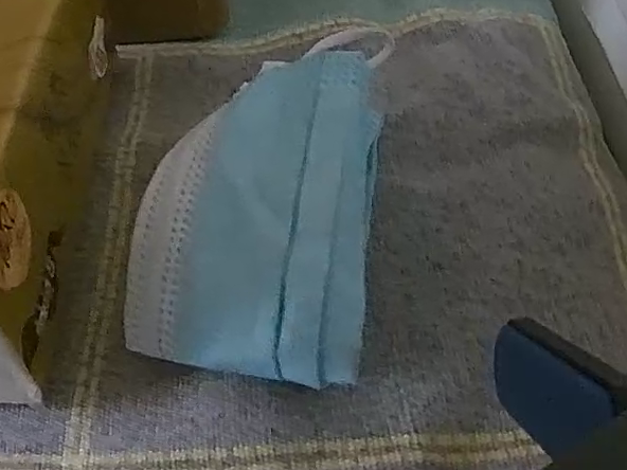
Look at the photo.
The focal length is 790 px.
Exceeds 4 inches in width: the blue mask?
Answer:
no
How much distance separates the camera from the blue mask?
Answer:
7.2 inches
